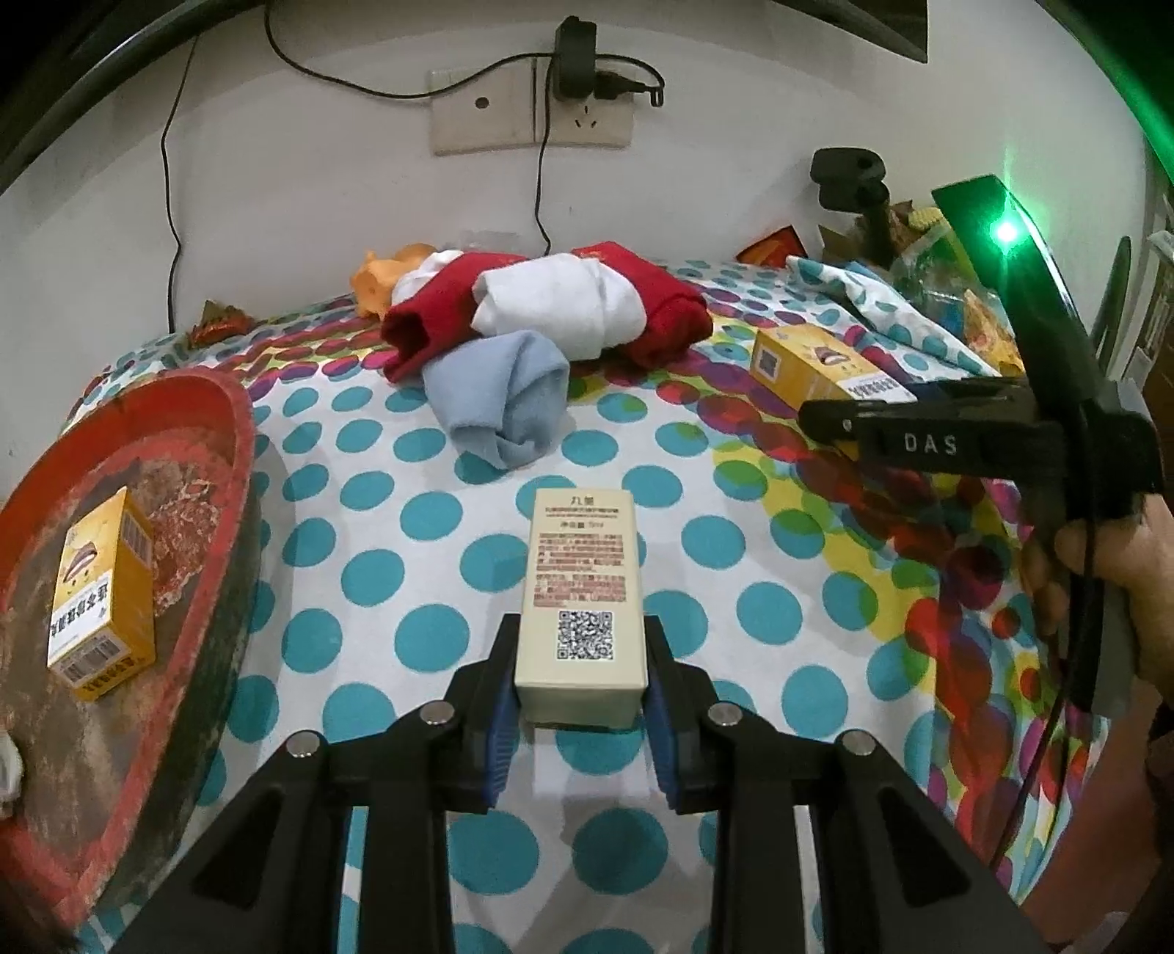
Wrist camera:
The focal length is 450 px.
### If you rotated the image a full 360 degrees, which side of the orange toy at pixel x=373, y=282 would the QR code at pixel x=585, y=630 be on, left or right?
right

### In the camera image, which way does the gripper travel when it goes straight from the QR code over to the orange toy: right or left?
left

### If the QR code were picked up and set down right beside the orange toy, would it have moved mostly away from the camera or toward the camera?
away from the camera

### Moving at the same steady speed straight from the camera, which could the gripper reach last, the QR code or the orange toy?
the orange toy

